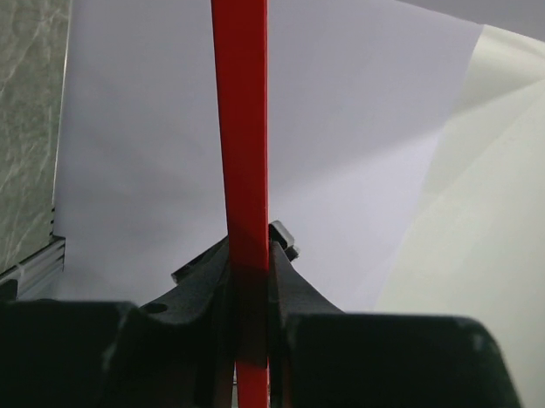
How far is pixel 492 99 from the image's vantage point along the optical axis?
89.7cm

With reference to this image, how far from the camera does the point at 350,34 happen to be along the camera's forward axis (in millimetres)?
776

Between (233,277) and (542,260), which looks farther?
(542,260)

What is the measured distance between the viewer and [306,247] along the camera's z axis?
2.980 ft

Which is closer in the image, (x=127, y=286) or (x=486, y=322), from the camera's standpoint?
(x=127, y=286)

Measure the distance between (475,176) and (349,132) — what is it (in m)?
0.409

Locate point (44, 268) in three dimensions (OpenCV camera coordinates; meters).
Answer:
(-0.519, 0.148, 0.767)

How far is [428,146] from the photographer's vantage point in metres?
0.863

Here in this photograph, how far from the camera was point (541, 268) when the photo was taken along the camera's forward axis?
1.047 metres

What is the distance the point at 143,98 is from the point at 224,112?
0.778 m

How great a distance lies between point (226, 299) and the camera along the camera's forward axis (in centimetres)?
8.1

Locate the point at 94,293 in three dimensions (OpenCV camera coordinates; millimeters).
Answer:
(-463, 233, 878)

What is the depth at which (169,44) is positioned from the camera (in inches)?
29.64

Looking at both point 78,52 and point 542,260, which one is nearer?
point 78,52

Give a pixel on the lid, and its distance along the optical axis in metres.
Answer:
(240, 125), 0.085 metres

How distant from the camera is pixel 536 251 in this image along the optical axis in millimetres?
1030

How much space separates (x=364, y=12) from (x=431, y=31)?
0.538ft

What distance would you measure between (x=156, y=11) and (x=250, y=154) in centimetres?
80.2
